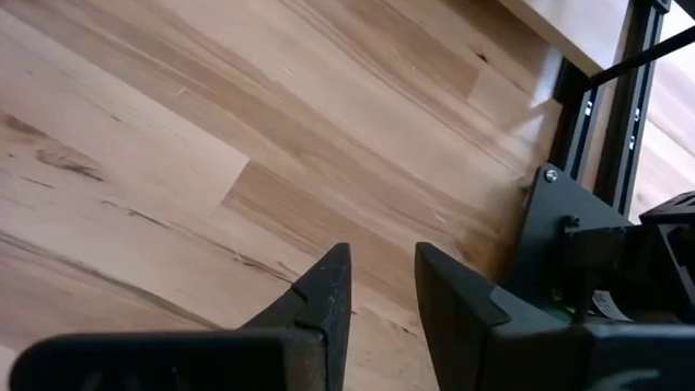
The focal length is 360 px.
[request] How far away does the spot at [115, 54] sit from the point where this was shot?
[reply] around 198 millimeters
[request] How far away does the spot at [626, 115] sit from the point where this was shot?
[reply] around 298 millimeters
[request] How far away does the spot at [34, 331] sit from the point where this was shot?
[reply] around 162 millimeters
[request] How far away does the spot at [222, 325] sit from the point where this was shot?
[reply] around 188 millimeters
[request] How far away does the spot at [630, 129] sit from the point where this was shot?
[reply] around 293 millimeters
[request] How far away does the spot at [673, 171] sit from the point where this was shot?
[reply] around 356 millimeters
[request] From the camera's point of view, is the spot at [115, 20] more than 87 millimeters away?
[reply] yes
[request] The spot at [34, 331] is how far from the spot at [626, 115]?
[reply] around 425 millimeters
